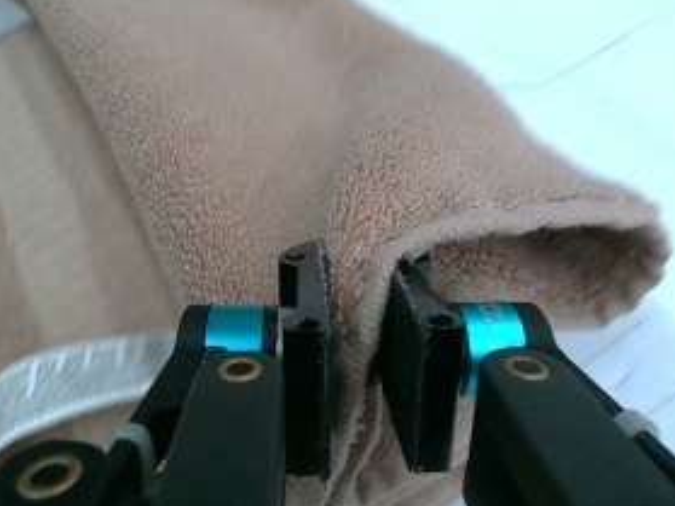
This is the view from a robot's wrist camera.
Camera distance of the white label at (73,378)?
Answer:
approximately 0.161 metres
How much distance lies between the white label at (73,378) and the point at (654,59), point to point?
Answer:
approximately 0.246 metres
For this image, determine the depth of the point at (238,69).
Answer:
approximately 0.202 metres
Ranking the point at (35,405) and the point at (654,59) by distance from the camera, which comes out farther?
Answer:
the point at (654,59)
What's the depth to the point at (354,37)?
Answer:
approximately 0.209 metres
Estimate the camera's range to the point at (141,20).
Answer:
approximately 0.220 metres
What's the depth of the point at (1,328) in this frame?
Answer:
approximately 0.190 metres
